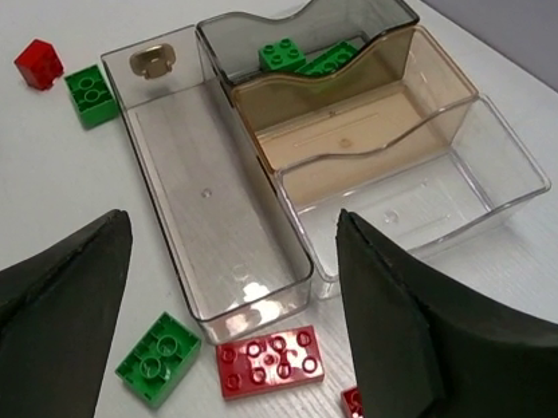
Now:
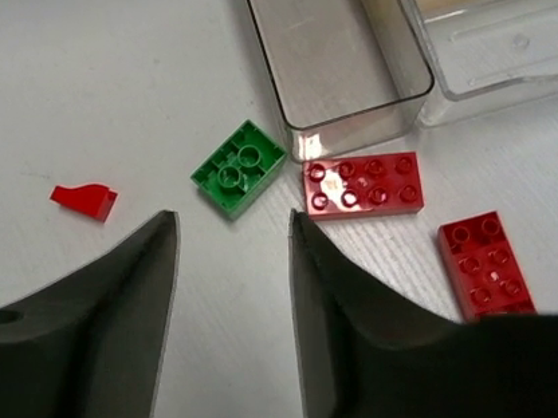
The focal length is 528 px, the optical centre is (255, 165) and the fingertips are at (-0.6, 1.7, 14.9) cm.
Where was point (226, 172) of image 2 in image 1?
[146, 364]
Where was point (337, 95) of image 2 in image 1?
[242, 280]
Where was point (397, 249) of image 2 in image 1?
out of view
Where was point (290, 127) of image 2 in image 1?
[198, 320]
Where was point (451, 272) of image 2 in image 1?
out of view
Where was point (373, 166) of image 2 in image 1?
[277, 343]
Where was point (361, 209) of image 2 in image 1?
[270, 385]
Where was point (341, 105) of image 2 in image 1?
[244, 290]
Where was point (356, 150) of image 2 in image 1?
[263, 328]
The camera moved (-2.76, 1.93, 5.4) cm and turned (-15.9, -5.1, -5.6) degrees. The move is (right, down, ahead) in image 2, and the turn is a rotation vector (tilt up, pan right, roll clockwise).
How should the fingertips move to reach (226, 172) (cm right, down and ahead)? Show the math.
Match in image 1: (146, 364)
Lens distortion: small
With the camera's turn undone = (146, 364) rotated by (15.9, 5.1, 5.6) degrees = (189, 199)
Disparity in x = 189 - 226 = -37 px
Pixels from centre = 189 - 255 = -66 px
Depth = (focal length × move right - pixels from centre × move ahead) / disparity = (528 × (-2.76) - (-66) × 5.4) / (-37) = (-1457.28 - (-356.4)) / (-37) = -1100.88 / (-37) = 29.8 cm
Right of the camera = (x - centre x) × depth / focal length = (226 - 255) × 29.8 / 528 = -1.6 cm
Down from the camera = (y - centre y) × depth / focal length = (172 - 165) × 29.8 / 528 = 0.4 cm
From the fingertips = (right, down, depth) - fingertips = (-1.6, 0.4, 29.8) - (-0.6, 1.7, 14.9) = (-1.0, -1.3, 14.9) cm
Would closing now pinch that exact spot? no
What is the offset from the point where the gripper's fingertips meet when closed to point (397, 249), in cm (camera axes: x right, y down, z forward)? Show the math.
Match in image 1: out of view, so can't triangulate
Depth ≈ 29.6 cm
Right of the camera = (x - centre x) × depth / focal length = (397 - 255) × 29.6 / 528 = 8.0 cm
Down from the camera = (y - centre y) × depth / focal length = (249 - 165) × 29.6 / 528 = 4.7 cm
From the fingertips = (right, down, depth) - fingertips = (8.0, 4.7, 29.6) - (-0.6, 1.7, 14.9) = (8.6, 3.0, 14.7) cm
Would closing now pinch that exact spot? no
